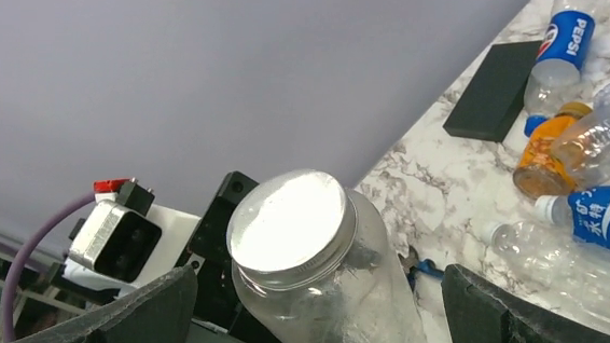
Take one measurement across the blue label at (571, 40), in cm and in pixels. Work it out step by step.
Actual size: about 5.4 cm
Edge pixels: (546, 33), (588, 45)
Apparent size = sqrt((588 - 546)^2 + (45 - 33)^2) = 44 px
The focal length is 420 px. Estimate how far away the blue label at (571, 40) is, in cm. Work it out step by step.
Distance from the camera = focal length * actual size / apparent size = 420 * 5.4 / 44 = 51.5 cm
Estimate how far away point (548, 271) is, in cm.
44.6
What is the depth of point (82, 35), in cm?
56.9
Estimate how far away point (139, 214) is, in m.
0.257
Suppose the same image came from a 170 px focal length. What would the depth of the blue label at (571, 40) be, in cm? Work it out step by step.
Distance from the camera = focal length * actual size / apparent size = 170 * 5.4 / 44 = 20.9 cm
